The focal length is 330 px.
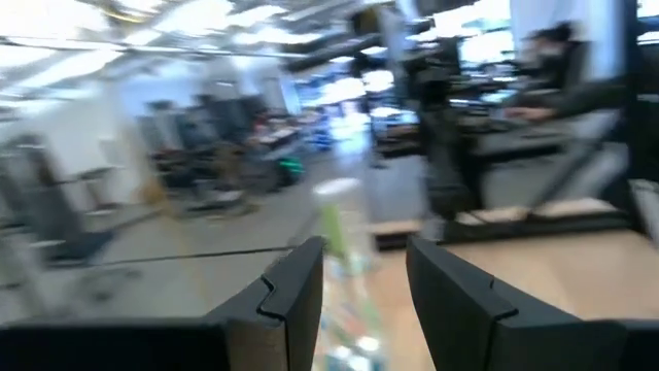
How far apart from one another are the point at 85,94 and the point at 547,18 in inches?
226.61

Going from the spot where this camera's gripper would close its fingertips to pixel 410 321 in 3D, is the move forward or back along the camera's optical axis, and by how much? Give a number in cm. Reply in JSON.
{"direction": "forward", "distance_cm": 48.5}

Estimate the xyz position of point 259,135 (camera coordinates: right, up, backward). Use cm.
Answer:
(-112.0, 82.4, -516.9)

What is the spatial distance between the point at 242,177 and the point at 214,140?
68.0 centimetres

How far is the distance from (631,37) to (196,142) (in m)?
4.963

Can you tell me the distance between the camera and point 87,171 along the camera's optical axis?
4.467m

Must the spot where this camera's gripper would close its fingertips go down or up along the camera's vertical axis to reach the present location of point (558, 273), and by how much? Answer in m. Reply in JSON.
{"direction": "down", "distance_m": 0.137}

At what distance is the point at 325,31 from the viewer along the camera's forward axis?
4.976 m

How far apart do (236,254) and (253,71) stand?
3.017 metres

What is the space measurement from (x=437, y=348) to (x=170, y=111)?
17.595 feet

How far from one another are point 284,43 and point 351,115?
149.5 cm

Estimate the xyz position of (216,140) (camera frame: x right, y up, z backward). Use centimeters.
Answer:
(-170.8, 71.0, -492.2)

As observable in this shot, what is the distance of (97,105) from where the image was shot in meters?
4.447

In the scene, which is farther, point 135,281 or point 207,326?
point 135,281

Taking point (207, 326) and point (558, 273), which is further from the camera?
point (558, 273)

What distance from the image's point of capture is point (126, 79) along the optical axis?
4.553 m

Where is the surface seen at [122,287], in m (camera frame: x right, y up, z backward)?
(-2.023, -0.945, -3.177)

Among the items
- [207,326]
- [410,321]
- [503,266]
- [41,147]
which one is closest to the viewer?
[207,326]

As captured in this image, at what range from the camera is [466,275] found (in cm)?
7.6

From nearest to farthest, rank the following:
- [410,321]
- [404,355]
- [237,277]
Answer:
[404,355]
[410,321]
[237,277]

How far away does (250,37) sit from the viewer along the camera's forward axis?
4888mm

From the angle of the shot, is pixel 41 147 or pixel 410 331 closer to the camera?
pixel 410 331

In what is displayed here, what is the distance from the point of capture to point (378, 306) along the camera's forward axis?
656mm

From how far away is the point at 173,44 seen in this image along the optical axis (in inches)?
182.46

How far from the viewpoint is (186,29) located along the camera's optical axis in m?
4.500

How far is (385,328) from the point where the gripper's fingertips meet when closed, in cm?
54.3

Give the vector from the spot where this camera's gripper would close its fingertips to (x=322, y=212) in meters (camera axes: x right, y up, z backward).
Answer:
(-0.032, -0.036, -0.650)
